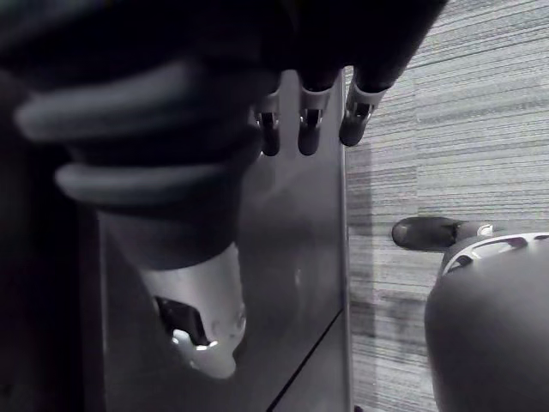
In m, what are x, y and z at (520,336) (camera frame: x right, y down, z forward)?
(0.119, 0.058, 0.119)

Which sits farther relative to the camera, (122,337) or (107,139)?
(122,337)

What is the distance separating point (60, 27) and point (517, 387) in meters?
0.184

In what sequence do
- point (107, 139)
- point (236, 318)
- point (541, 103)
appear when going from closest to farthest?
point (107, 139) → point (236, 318) → point (541, 103)

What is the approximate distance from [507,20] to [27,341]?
0.811 m

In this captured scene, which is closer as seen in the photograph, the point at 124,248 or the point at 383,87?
the point at 124,248

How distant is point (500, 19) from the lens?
505mm

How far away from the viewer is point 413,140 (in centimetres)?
56.7

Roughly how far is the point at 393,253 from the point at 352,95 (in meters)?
0.539

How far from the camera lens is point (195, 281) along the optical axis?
2.44 inches

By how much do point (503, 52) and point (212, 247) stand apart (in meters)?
0.730

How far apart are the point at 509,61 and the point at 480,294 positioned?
60.7 centimetres

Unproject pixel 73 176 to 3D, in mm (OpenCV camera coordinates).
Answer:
(-36, -7, 48)

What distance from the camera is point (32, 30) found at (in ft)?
0.114

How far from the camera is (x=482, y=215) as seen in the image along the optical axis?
514mm

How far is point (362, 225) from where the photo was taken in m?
0.607

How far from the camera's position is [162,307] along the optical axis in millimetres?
65

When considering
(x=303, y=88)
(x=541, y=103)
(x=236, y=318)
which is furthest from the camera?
(x=541, y=103)

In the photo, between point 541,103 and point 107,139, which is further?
point 541,103

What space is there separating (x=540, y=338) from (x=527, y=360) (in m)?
0.012

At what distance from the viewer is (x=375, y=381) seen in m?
0.588

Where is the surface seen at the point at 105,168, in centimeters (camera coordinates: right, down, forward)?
(-3.0, -0.8, 4.7)

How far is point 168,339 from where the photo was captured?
0.105 m
